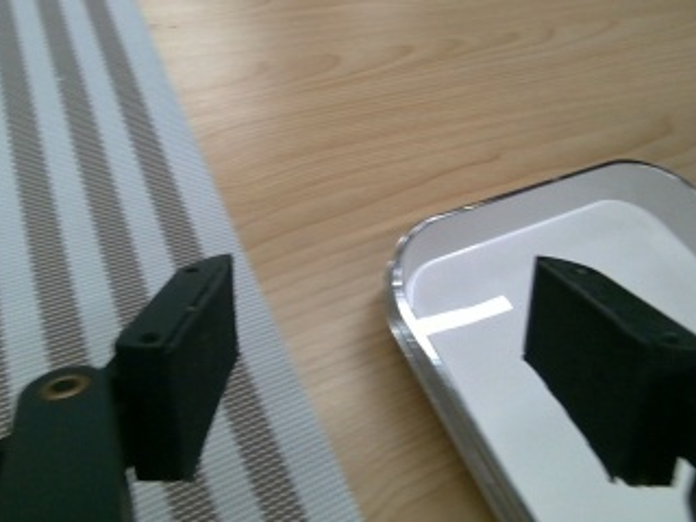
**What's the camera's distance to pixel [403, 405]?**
~16.0 centimeters

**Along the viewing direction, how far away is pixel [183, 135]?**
~21.0 centimeters

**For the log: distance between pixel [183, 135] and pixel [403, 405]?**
~14.9 centimeters

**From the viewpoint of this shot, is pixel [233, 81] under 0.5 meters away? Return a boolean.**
true

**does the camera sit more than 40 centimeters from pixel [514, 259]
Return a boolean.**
false

